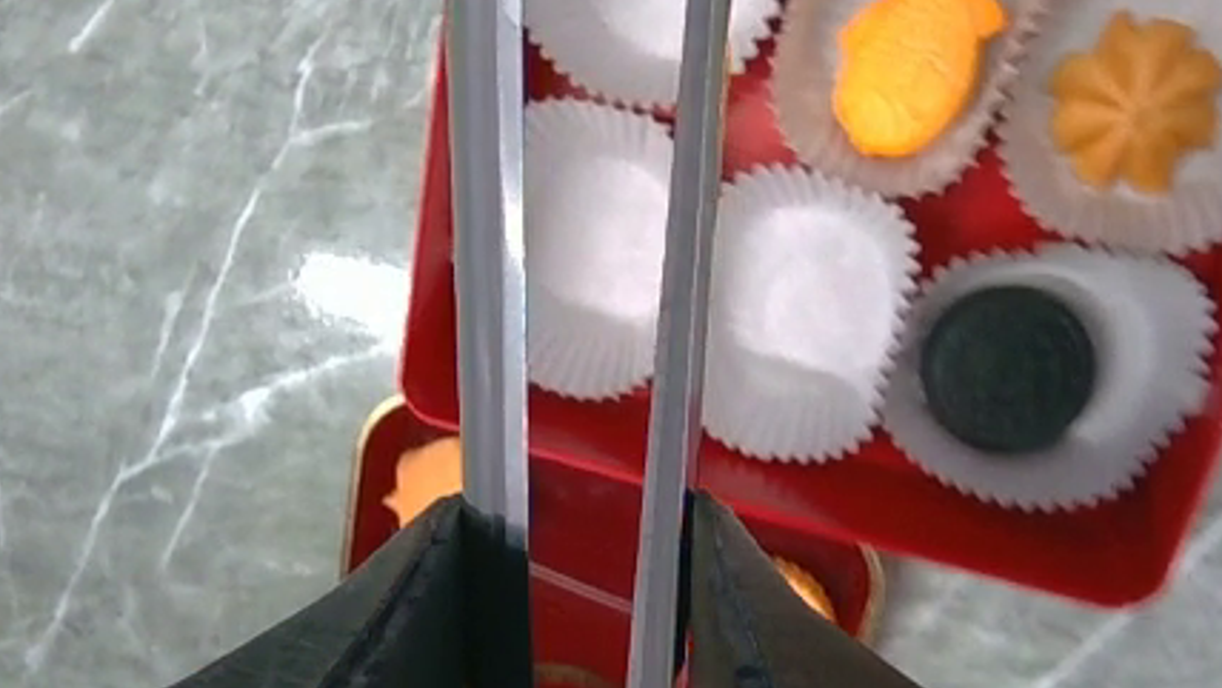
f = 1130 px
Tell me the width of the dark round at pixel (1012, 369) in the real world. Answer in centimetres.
4.6 cm
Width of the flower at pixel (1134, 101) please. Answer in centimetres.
4.1 cm
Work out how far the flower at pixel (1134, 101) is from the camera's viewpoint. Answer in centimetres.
27.5 cm
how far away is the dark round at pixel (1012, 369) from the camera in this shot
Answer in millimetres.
299 mm
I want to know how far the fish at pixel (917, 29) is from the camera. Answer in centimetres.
28.0 cm
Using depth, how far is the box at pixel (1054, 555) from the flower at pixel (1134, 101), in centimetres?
11.4 cm
